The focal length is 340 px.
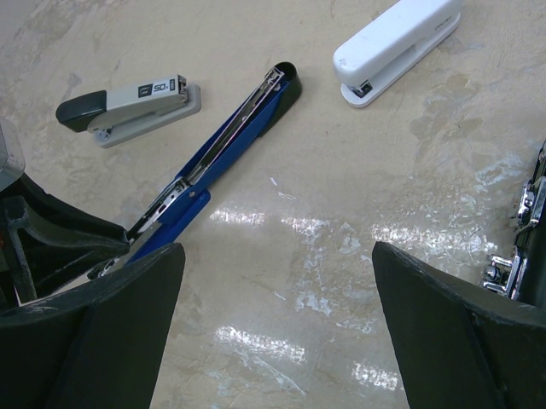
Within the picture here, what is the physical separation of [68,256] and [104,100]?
0.563 feet

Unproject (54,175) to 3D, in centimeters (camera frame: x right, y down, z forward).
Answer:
(-29.5, -4.5, 43.4)

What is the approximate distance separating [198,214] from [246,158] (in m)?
0.072

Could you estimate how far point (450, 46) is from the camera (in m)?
0.261

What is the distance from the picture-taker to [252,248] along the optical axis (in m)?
0.297

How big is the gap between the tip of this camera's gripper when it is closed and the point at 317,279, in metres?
0.129

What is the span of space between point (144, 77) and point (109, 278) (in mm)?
367

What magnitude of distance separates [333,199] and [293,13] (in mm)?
196

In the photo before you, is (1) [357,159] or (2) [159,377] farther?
(2) [159,377]

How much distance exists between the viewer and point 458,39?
0.854ft

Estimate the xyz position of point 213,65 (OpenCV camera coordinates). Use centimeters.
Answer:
(-7.1, -15.5, 35.8)

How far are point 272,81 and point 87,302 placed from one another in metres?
0.250

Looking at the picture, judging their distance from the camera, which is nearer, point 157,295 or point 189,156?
point 157,295

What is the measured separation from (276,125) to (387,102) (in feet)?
0.325

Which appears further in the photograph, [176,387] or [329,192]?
[176,387]

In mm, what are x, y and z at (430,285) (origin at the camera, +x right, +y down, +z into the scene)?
(42, 21, 93)

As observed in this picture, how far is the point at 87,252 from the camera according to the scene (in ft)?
0.887

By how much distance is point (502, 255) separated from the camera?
221 millimetres

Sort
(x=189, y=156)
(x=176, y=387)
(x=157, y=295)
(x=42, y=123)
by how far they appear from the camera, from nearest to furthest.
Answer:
1. (x=157, y=295)
2. (x=176, y=387)
3. (x=189, y=156)
4. (x=42, y=123)

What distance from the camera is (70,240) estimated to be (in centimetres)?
24.3

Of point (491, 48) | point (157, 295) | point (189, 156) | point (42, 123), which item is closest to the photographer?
point (157, 295)

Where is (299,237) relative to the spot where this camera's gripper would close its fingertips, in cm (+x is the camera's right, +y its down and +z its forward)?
(1.8, 0.5, 13.2)

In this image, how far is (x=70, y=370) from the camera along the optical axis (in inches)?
2.78

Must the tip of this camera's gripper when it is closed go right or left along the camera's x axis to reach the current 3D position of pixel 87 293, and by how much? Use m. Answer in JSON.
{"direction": "left", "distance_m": 0.049}

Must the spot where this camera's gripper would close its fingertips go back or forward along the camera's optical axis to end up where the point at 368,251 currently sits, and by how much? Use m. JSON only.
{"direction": "forward", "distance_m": 0.107}

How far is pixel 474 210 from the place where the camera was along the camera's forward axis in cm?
23.3

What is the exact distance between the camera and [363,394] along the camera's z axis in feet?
0.783
